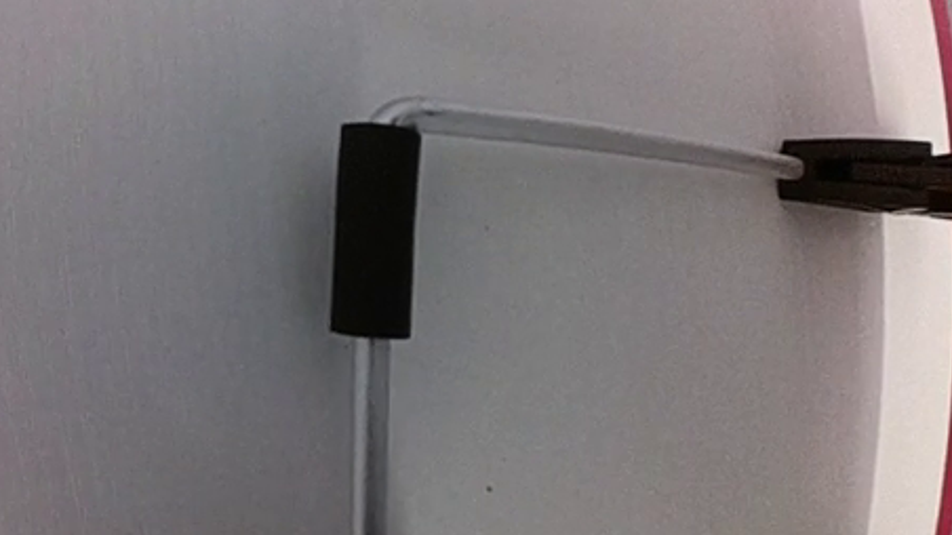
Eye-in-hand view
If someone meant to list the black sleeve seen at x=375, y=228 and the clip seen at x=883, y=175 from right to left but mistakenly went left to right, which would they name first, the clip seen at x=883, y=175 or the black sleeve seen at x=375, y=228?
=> the black sleeve
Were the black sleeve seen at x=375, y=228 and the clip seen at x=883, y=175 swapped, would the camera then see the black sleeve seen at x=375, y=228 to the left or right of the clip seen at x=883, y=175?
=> right
